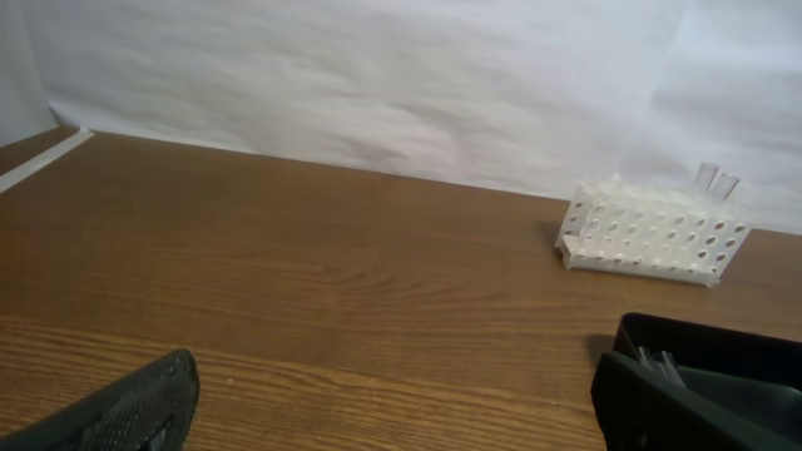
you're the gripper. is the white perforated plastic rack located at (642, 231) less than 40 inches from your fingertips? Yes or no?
yes
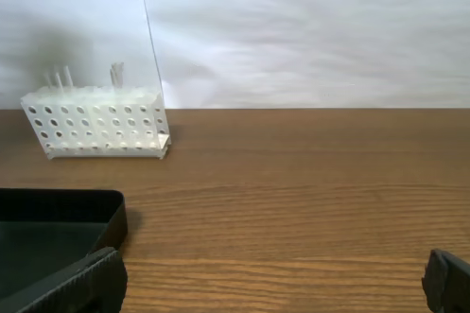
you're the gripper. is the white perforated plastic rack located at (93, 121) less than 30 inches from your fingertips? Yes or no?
yes
